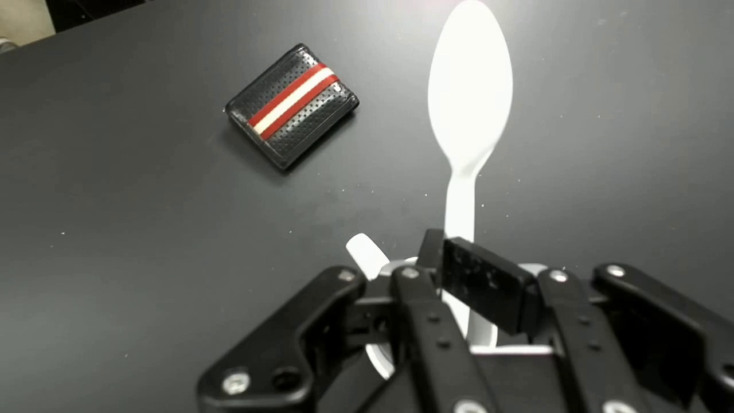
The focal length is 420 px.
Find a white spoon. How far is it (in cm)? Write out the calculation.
Location: (470, 78)
Endpoints: (429, 115), (505, 124)
Size in the image = sqrt((505 - 429)**2 + (124 - 115)**2) = 77 px
Actual size ~ 3.4 cm
Depth = focal length * actual size / size in the image = 420 * 3.4 / 77 = 18.5 cm
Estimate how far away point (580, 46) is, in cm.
45.7
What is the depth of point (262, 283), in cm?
39.4
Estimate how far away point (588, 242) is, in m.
0.405
